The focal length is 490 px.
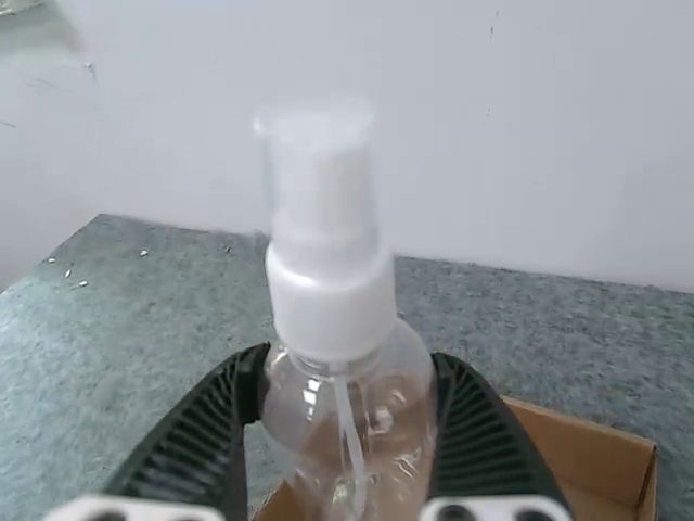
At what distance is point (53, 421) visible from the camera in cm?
40.4

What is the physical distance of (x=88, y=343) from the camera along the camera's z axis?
0.48 m

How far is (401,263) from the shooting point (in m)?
0.47

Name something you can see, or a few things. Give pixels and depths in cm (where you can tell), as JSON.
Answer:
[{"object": "brown cardboard box", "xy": [591, 468], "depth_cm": 26.5}, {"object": "clear plastic bottle", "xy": [345, 407]}]

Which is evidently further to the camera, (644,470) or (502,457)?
(644,470)

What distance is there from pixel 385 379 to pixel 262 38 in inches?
14.44

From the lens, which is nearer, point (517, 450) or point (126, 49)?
point (517, 450)

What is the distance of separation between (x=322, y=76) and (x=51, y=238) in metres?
0.64

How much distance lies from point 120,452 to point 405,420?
0.33 metres

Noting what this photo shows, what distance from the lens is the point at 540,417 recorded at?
0.26 meters

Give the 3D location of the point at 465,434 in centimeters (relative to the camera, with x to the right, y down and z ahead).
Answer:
(2.1, 3.4, 9.5)

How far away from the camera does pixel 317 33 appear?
37.7 centimetres

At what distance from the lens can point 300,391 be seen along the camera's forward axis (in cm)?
10.9

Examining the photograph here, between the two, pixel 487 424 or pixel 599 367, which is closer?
pixel 487 424

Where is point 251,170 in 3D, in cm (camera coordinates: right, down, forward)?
(-11.0, -9.4, 50.6)

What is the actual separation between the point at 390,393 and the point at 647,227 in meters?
0.33

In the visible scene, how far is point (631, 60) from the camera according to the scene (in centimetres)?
30.0

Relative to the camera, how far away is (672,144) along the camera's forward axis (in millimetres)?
321
